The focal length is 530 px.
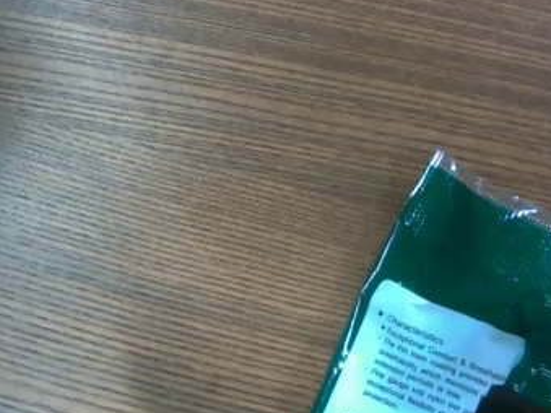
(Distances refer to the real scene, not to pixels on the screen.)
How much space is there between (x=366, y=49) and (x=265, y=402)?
0.416 ft

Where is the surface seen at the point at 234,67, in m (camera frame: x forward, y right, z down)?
(0.183, -0.014, -0.047)

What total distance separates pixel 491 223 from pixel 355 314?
0.184ft

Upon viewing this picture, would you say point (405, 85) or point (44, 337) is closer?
point (44, 337)

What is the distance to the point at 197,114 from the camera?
0.181 metres

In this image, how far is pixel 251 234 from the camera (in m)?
0.182

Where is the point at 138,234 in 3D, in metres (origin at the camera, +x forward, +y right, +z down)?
(0.176, -0.047, 0.010)

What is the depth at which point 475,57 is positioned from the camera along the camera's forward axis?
0.195 metres

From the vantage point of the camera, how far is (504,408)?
0.091 metres

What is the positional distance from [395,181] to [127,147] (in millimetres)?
93

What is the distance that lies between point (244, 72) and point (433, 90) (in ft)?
0.215

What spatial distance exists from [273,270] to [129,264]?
0.163 feet

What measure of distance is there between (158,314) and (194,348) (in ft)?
0.056

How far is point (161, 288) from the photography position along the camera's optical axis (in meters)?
0.177

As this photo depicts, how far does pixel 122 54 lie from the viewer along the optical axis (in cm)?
17.8

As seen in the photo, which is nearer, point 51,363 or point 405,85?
point 51,363

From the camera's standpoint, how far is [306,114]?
7.32 inches

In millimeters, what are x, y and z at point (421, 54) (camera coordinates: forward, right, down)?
(192, 50, -52)

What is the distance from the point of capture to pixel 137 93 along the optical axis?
0.584ft

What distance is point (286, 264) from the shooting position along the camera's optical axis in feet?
0.601
